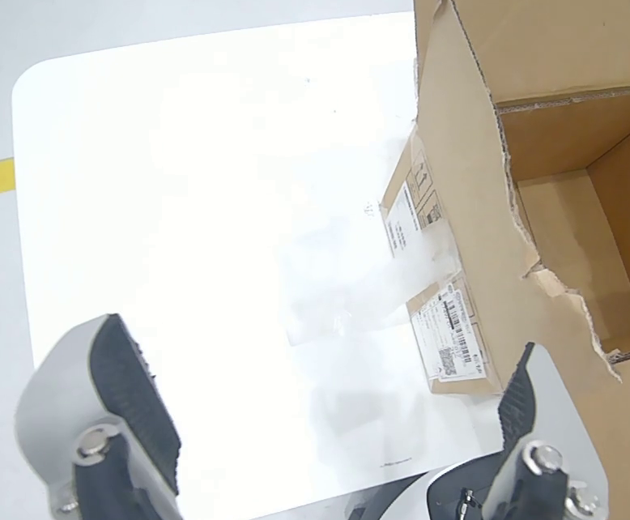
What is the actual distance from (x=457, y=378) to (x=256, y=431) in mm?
218

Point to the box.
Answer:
(555, 17)

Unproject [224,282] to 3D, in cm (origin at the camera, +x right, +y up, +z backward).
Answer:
(-10.4, -2.6, -45.1)

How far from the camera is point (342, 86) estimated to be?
21.54 inches

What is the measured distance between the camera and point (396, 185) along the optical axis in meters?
0.408

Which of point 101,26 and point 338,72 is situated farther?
point 101,26

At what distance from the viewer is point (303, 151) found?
0.513 metres

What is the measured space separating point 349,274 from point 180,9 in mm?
1274

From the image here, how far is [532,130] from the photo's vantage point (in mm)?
400

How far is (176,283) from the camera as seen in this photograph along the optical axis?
44.7 cm

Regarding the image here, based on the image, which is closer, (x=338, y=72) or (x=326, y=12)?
(x=338, y=72)

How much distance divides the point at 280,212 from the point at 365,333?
177 mm

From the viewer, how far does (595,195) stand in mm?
510

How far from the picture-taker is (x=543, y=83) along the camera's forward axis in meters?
0.351

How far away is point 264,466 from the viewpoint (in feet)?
1.266

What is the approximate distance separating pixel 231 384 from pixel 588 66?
1.502 ft

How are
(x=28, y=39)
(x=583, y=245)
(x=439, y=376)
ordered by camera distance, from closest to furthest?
(x=439, y=376)
(x=583, y=245)
(x=28, y=39)

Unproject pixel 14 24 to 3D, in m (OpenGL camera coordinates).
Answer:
(-0.936, 0.733, -1.282)
